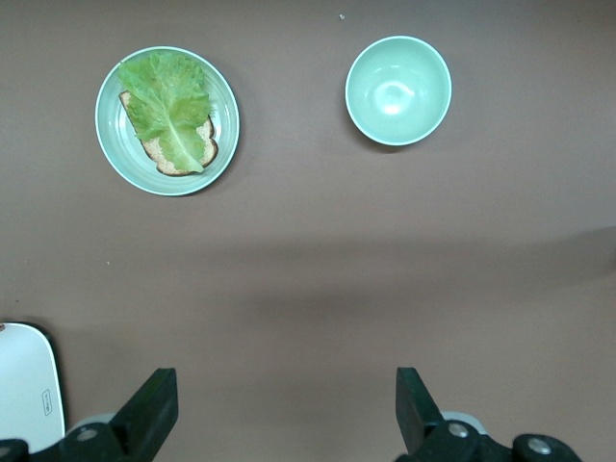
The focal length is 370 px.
Prompt: In this picture, how far from the camera is the pale green bowl near <397, 89>? (Unit: centimeters)
Response: ~51.2 cm.

Prompt: How much distance lies between the green plate near <115, 153> and the spot at <346, 207>, point to point? (Unit: centimeters)
Response: ~33.6 cm.

Prompt: What's the camera depth reading for the spot at <70, 246>? (Unit: centimeters)
Response: ~56.5 cm.

Prompt: How far back from the lens is the green plate near <115, 153>? (Unit: centimeters)
Response: ~52.3 cm.

